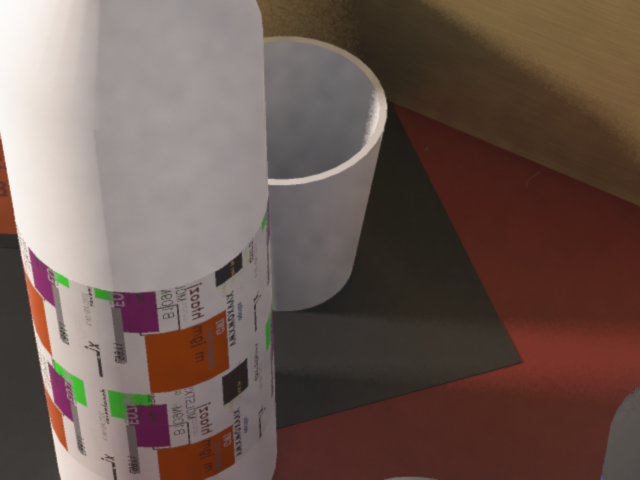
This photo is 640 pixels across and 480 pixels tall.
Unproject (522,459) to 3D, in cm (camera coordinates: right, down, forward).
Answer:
(8.2, 8.8, 82.9)

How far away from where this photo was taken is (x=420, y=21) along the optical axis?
0.873 meters

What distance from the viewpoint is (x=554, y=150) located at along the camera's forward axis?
91.5 centimetres

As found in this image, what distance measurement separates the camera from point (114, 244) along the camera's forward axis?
0.667 meters

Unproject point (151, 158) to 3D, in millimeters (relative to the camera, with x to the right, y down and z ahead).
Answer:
(-52, -25, 638)

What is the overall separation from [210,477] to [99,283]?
0.122m

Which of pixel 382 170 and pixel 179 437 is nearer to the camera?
pixel 179 437

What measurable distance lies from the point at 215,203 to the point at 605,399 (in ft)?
0.817

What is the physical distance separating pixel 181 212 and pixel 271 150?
0.766ft

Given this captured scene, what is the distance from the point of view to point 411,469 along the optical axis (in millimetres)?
826

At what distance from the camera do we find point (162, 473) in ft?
2.509

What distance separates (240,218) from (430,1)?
20.3 centimetres

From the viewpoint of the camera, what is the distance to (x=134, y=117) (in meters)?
0.626

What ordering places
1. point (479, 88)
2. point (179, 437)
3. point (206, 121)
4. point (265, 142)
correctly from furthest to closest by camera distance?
point (479, 88) → point (179, 437) → point (265, 142) → point (206, 121)

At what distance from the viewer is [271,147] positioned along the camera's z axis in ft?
2.920

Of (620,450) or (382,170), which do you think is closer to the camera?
(620,450)

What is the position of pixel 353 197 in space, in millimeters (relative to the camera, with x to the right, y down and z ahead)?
(14, -17, 830)

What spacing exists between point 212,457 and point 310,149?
17.5 cm

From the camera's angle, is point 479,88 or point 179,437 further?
point 479,88

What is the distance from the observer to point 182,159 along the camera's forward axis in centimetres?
64.3

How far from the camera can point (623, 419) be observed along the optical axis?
26.29 inches

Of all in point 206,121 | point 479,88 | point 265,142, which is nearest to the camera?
point 206,121

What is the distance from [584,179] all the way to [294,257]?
0.511 ft
